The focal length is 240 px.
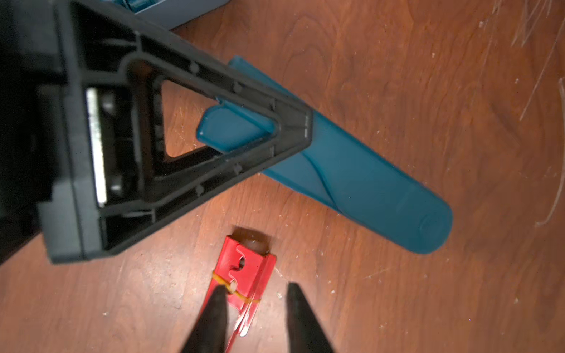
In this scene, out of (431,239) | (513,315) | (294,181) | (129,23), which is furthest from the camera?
(513,315)

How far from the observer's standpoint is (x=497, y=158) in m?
0.228

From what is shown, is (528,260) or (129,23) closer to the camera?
(129,23)

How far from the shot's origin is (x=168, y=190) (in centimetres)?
8.2

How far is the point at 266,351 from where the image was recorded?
221mm

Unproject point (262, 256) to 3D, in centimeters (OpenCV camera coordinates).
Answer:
(-1.8, 6.2, 20.5)

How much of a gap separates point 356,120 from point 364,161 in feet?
0.406

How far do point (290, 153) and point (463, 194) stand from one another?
7.78 inches

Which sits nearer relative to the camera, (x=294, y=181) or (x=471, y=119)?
(x=294, y=181)

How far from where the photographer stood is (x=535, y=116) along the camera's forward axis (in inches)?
9.02

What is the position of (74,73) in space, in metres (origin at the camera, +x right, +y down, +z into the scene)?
(-0.054, -0.025, 0.057)

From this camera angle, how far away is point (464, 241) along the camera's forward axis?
22.3cm

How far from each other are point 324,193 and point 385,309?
157 mm

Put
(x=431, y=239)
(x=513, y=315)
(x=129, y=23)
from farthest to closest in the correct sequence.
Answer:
(x=513, y=315)
(x=431, y=239)
(x=129, y=23)

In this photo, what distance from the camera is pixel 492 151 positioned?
22.8 cm

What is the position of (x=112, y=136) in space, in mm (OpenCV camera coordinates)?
(-51, -11, 67)

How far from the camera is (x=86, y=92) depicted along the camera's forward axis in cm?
5.9

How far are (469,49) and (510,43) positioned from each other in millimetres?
35

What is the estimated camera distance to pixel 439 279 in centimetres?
22.2

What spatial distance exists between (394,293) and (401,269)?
0.020m

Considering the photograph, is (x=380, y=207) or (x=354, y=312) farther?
(x=354, y=312)

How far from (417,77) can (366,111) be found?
0.056 metres

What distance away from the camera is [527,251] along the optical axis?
0.727 ft
